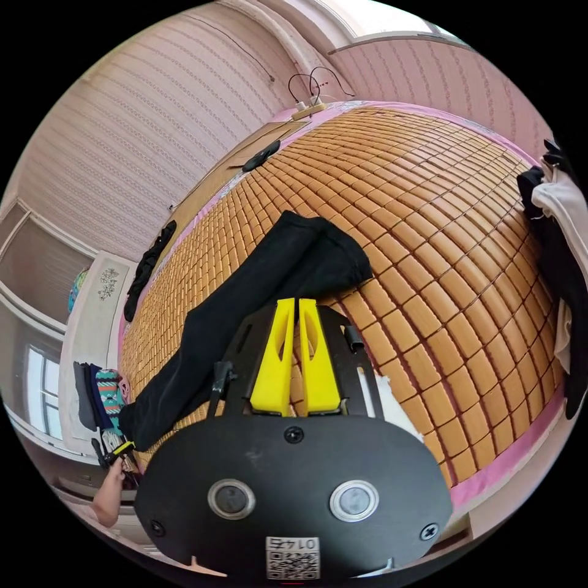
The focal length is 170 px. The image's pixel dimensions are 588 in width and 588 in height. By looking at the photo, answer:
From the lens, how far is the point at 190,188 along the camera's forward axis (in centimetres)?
109.6

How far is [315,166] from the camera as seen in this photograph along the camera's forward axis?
31.1 centimetres

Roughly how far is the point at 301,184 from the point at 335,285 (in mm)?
259

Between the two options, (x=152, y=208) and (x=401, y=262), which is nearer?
(x=401, y=262)

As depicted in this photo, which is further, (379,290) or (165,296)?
(165,296)

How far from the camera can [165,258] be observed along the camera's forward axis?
695mm

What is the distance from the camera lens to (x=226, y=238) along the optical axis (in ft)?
1.267

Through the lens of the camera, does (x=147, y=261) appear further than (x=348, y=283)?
Yes

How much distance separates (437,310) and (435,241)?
8.0cm

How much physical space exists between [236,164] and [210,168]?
25.56 inches

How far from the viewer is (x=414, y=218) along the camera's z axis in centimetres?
16.5

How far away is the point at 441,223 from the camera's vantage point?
0.145 m

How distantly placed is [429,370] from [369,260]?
12.3cm

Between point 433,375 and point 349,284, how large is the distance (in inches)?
4.79

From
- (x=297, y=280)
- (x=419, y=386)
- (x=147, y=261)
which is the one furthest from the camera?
(x=147, y=261)

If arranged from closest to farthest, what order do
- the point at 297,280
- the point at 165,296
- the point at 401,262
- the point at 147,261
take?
the point at 401,262
the point at 297,280
the point at 165,296
the point at 147,261

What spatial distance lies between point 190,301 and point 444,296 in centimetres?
46.9

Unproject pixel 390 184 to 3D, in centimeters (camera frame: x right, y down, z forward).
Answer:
(14.3, -17.4, 19.9)

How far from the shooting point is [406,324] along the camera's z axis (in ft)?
0.459

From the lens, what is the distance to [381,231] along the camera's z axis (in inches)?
7.24

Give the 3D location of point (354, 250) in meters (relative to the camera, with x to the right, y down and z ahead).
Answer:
(0.065, -0.056, 0.179)

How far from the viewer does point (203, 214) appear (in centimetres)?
58.6

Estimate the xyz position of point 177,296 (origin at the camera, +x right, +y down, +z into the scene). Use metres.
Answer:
(-0.342, -0.013, 0.432)
